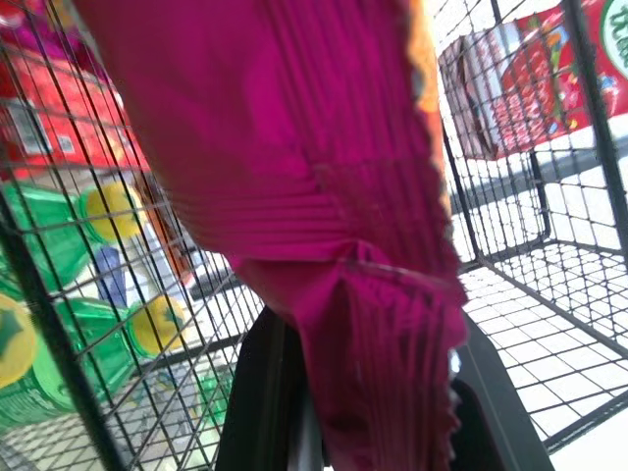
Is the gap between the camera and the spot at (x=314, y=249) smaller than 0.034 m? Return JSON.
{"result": false}

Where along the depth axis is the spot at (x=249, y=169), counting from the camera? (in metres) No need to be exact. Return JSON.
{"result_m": 0.06}

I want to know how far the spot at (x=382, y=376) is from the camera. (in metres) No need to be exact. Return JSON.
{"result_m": 0.06}

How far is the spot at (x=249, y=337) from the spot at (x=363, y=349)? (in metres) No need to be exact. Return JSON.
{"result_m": 0.02}

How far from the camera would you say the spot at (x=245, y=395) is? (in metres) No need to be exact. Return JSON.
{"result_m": 0.06}

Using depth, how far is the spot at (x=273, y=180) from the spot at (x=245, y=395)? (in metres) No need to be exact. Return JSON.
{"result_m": 0.03}

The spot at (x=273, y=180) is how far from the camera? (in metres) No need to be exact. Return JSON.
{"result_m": 0.06}

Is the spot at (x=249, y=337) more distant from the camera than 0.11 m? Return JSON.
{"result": false}

